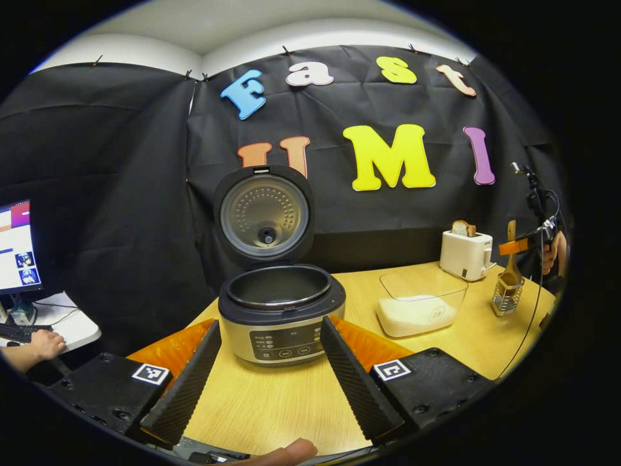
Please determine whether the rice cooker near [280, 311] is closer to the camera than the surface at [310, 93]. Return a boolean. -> true
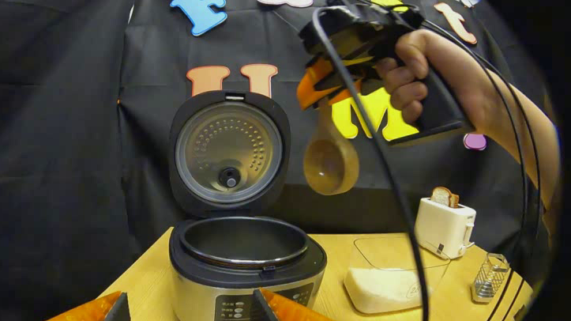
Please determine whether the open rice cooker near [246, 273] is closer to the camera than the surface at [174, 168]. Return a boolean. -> true
